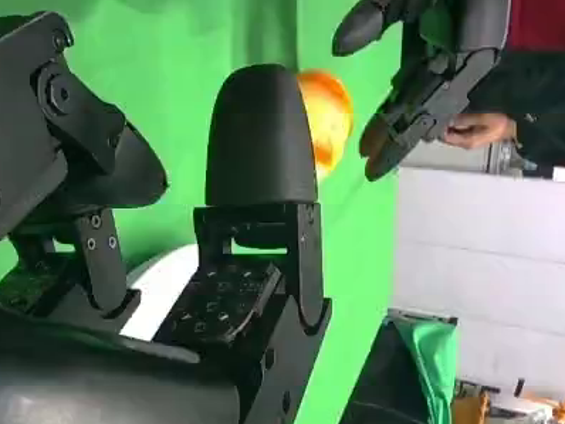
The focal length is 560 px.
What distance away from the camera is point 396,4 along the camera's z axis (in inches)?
13.15

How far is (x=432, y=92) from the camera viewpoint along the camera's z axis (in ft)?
1.09

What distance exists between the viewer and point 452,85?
0.34 m

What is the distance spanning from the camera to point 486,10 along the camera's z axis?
0.32 meters
